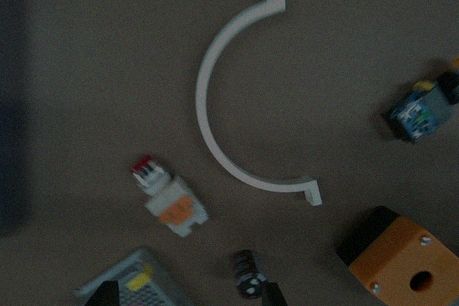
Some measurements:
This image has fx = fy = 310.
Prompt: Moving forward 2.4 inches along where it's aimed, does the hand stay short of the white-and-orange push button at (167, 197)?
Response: Yes

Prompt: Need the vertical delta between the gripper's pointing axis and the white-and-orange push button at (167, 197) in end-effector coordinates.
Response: The white-and-orange push button at (167, 197) is 1.8 inches up.

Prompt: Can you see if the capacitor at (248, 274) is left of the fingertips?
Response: No

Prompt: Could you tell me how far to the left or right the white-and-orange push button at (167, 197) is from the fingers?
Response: Something like 1.1 inches to the left.

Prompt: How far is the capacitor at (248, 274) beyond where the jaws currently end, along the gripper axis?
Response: Approx. 4.5 inches.

